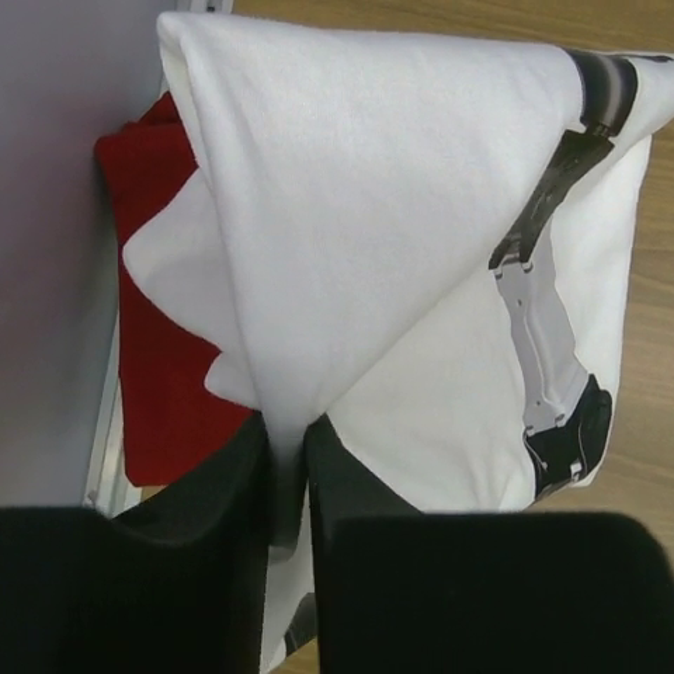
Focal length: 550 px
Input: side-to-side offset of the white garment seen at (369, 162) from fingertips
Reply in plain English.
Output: Measured left/right from the fingertips, the white garment seen at (369, 162) sits 2.2 cm to the right.
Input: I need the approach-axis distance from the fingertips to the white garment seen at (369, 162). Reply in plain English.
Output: The white garment seen at (369, 162) lies ahead of the gripper tips, along the gripper axis, by 4.8 cm.
